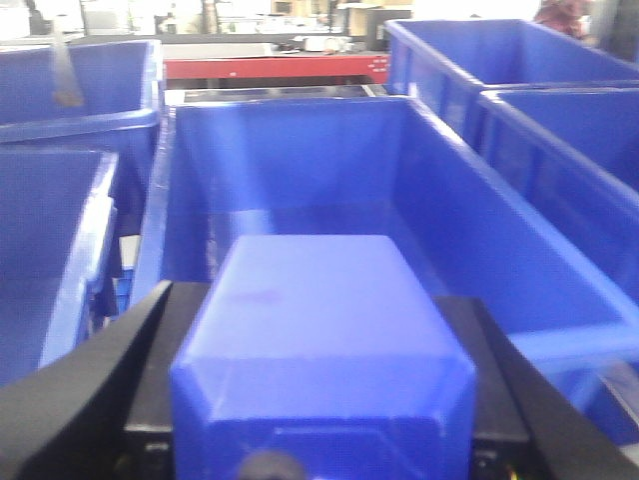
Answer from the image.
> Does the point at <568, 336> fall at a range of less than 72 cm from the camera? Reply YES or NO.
YES
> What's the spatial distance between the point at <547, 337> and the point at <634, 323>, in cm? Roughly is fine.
About 5 cm
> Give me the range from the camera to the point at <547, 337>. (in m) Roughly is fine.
About 0.31 m
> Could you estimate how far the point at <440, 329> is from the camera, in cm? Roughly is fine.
About 8 cm
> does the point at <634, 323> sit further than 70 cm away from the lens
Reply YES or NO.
NO
